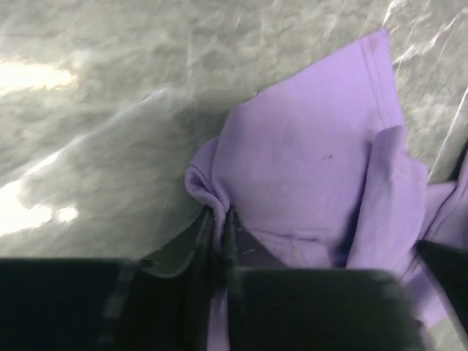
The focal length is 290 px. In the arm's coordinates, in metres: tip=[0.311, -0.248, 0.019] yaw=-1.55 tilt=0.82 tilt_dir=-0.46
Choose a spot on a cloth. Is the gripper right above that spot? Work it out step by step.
Cloth: pixel (312, 166)
Spot straight below the gripper: (216, 208)
Gap right in the picture: about 0.055 m
Gap up in the picture: about 0.022 m
Picture right, in the arm's axes = (cos(yaw), sin(yaw)) = (cos(-1.55), sin(-1.55)) = (0.021, -1.000)
Picture up, in the arm's axes = (-sin(yaw), cos(yaw)) = (1.000, 0.021)
Move = gap right * picture right + gap up * picture up = 0.055 * (0.021, -1.000) + 0.022 * (1.000, 0.021) = (0.023, -0.055) m
New position = tip + move = (0.311, -0.248) + (0.023, -0.055) = (0.334, -0.303) m
Length of the move = sqrt(0.023^2 + (-0.055)^2) = 0.060 m
Lined up (within 0.02 m)? 0.060 >= 0.02, so no
